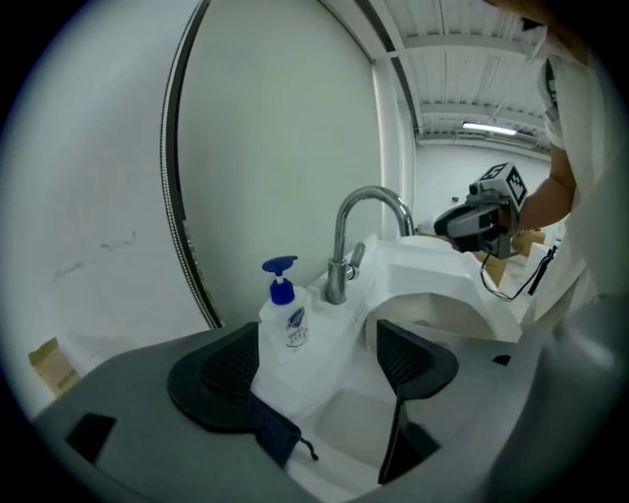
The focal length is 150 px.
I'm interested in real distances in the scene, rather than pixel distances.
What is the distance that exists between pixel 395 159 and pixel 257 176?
1.43 metres

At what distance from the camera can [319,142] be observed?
0.50m

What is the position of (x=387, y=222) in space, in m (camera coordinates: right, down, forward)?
(0.718, -0.293, 1.463)

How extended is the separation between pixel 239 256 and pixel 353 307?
296mm

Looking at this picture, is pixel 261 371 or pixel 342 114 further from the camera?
pixel 342 114

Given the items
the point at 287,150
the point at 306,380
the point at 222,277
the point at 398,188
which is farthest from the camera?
the point at 398,188

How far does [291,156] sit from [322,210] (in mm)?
236

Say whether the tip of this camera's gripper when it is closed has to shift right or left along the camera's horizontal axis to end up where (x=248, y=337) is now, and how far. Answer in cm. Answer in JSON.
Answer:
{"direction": "left", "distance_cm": 4.5}

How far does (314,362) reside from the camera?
210mm

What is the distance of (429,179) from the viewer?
2986mm

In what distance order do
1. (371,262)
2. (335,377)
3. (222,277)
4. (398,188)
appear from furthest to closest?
1. (398,188)
2. (371,262)
3. (222,277)
4. (335,377)

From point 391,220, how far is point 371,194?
1.39 m

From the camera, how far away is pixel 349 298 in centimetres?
36.2

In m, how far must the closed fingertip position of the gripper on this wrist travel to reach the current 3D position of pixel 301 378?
0.16

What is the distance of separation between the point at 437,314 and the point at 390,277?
0.723ft

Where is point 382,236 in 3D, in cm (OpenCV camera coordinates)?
(68.7, -15.3, 152.8)

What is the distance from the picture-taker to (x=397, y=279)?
532mm

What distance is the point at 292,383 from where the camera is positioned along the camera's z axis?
17.6 centimetres

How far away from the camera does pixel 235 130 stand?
264mm

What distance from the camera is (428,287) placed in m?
0.47

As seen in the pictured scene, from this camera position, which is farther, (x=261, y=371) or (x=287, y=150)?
(x=287, y=150)

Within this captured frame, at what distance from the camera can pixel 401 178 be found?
1.29 m

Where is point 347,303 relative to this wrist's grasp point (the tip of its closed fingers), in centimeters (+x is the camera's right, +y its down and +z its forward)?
(6.1, 7.5, 23.6)

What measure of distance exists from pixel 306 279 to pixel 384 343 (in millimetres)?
488

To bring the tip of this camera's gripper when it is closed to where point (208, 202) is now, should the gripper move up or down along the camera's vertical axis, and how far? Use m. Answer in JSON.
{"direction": "up", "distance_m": 0.152}

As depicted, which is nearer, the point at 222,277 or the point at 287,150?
the point at 222,277

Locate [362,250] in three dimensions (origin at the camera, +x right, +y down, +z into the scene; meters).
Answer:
(0.116, -0.001, 0.390)
